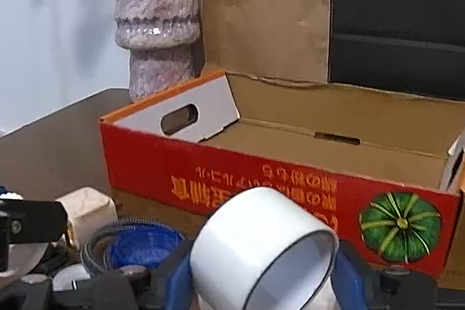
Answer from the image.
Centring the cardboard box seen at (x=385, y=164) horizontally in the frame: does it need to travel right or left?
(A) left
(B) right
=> A
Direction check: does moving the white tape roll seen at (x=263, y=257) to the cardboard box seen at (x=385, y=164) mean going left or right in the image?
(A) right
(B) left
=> A
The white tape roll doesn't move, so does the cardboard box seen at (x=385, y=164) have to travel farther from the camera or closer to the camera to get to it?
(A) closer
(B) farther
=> A
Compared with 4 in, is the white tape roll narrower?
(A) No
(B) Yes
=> B
